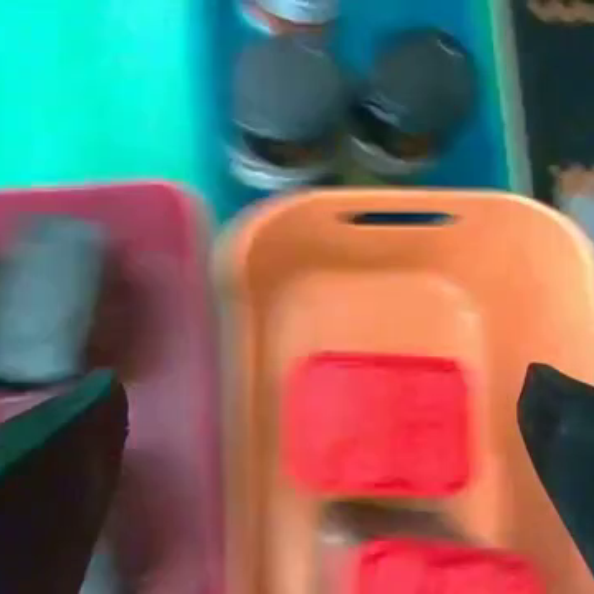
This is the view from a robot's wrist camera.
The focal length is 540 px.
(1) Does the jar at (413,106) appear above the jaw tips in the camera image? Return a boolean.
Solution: True.
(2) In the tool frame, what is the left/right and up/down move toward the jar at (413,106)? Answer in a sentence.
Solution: It's 3.6 centimeters to the right and 5.6 centimeters up in the gripper's frame.
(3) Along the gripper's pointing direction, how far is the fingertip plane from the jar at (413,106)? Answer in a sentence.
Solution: Along the tool axis, the jar at (413,106) sits beyond the tool tip by 9.3 centimeters.
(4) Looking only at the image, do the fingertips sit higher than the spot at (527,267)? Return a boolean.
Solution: False.
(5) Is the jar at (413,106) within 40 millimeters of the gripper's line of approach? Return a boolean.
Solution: False
